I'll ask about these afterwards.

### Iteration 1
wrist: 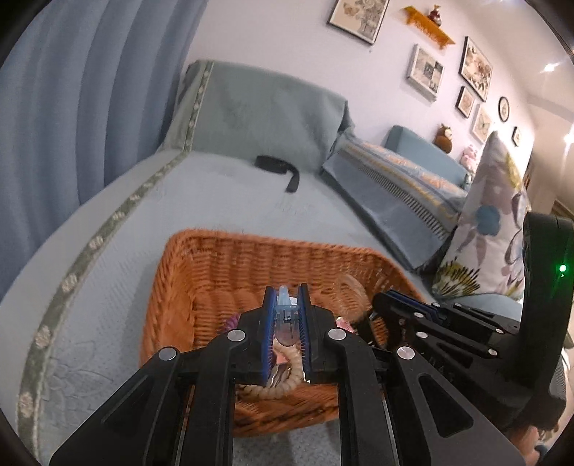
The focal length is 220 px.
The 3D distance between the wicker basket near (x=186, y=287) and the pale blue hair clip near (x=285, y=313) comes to 135mm.

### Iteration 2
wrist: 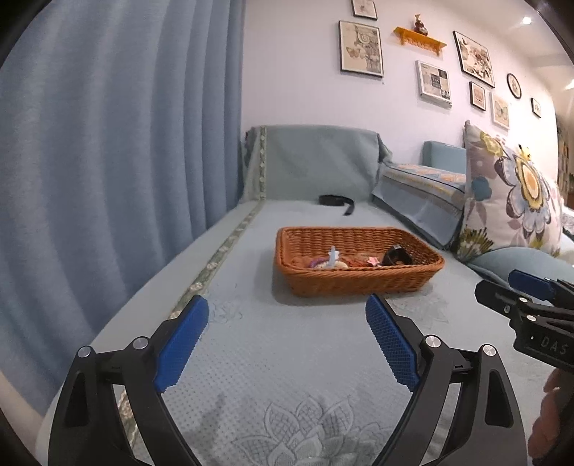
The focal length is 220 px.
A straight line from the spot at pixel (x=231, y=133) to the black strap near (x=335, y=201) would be 671mm long.
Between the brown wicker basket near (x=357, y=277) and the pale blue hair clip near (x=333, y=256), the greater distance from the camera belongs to the pale blue hair clip.
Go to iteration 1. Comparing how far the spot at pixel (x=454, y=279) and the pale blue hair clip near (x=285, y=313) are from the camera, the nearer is the pale blue hair clip near (x=285, y=313).
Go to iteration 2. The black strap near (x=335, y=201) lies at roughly 1099mm from the camera.

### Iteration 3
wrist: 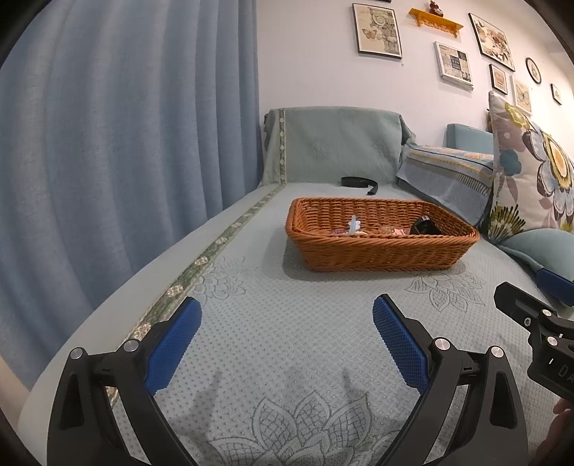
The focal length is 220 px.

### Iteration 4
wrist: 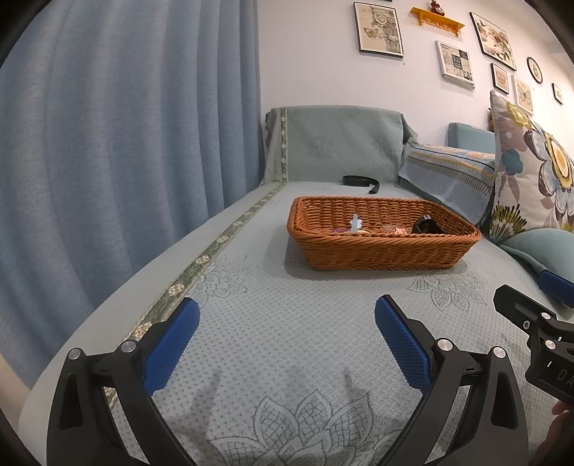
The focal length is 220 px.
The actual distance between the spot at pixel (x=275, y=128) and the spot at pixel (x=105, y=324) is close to 1204mm.
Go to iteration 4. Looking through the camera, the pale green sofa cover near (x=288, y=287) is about 266mm away.
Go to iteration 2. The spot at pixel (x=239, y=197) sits 1251mm from the camera.
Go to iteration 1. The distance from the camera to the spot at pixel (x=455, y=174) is 1286mm.
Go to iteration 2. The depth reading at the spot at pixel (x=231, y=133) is 1109mm.
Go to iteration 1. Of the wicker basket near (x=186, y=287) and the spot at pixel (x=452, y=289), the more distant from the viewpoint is the spot at pixel (x=452, y=289).
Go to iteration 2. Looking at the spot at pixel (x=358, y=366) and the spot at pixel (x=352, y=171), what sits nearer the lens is the spot at pixel (x=358, y=366).
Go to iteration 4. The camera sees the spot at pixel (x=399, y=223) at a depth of 393mm.
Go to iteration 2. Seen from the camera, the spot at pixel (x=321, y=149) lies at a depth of 1195mm.
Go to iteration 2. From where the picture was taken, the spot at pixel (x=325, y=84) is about 1202mm away.
